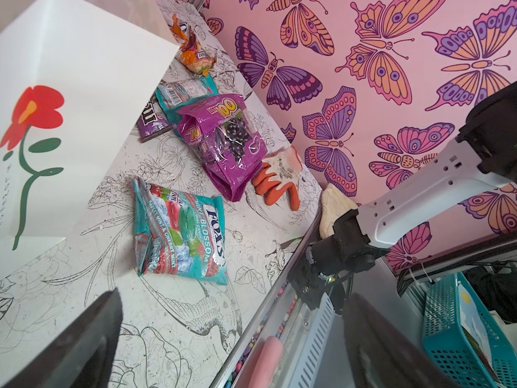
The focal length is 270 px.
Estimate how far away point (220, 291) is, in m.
0.39
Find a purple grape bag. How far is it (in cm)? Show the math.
Location: (215, 127)
Edge pixels: (200, 158), (257, 131)
Apparent size = sqrt((257 - 200)**2 + (158 - 131)**2) = 63 px
True size ~ 11.7 cm
Depth = focal length * true size / apparent size = 270 * 11.7 / 63 = 50.1 cm
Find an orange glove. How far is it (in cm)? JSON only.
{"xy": [276, 179], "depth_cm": 59.8}
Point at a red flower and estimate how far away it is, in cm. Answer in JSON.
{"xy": [34, 113], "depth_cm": 13.7}
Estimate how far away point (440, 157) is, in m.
0.37
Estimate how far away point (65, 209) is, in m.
0.24
